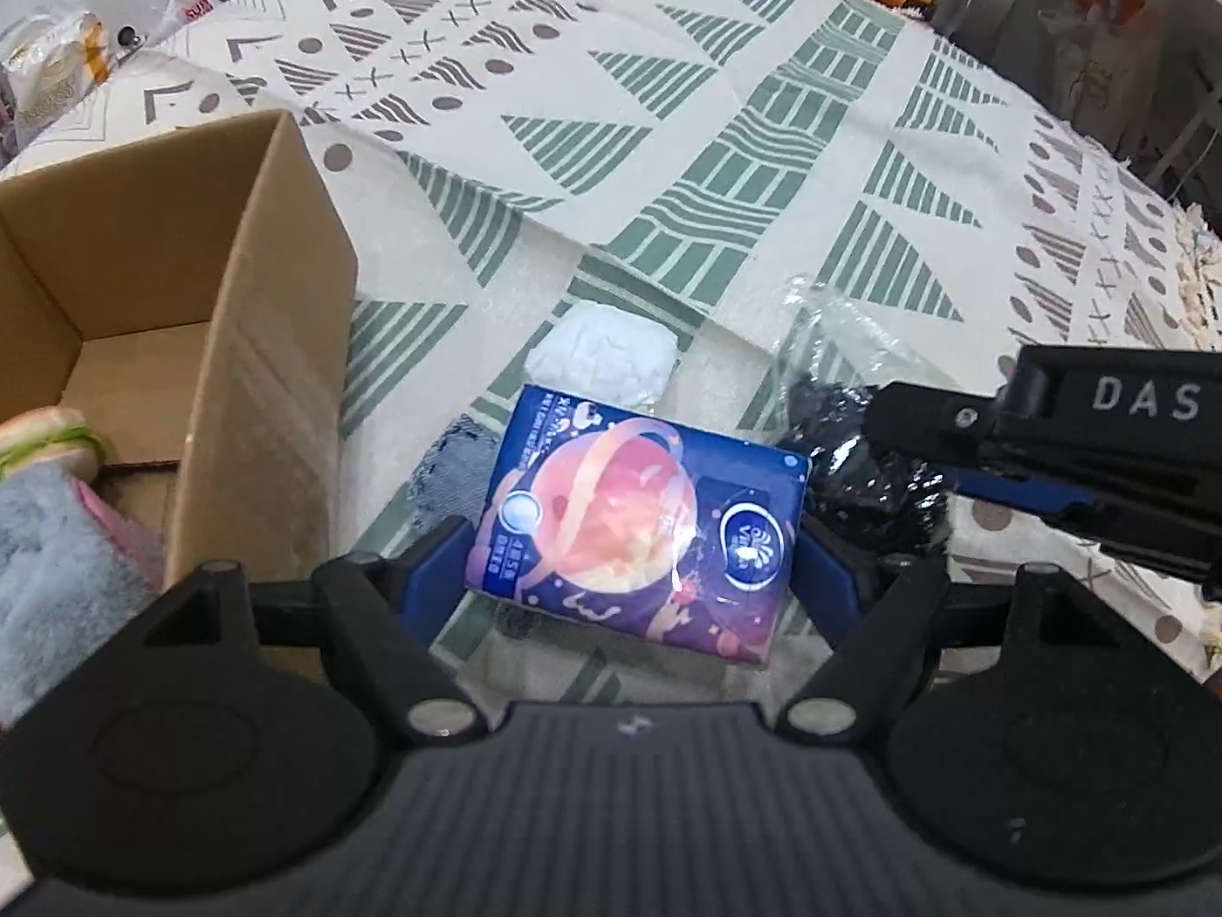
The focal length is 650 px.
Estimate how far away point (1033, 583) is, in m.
0.080
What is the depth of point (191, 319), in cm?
23.3
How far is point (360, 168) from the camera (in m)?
0.277
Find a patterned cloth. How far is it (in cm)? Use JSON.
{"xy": [545, 102], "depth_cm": 33.8}
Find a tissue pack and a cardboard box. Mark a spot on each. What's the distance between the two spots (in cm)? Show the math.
Tissue pack: at (651, 528), depth ≈ 13.1 cm
Cardboard box: at (167, 288), depth ≈ 21.6 cm
Difference in the image plane ≈ 20.6 cm
Depth difference = 21.6 − 13.1 = 8.5 cm
Straight-line distance = √(difference in the image plane² + depth difference²) = √(20.6² + 8.5²) = 22.3 cm
